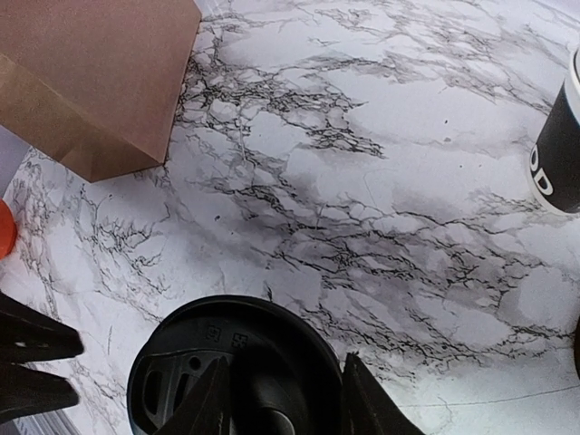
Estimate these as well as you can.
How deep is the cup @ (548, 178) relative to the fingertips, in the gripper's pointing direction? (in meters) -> 0.09
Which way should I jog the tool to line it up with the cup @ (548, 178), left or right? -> right
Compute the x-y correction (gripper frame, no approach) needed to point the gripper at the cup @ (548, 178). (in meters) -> 0.18 to the right; 0.04 up
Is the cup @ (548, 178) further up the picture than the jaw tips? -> yes
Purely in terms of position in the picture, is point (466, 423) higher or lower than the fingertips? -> lower
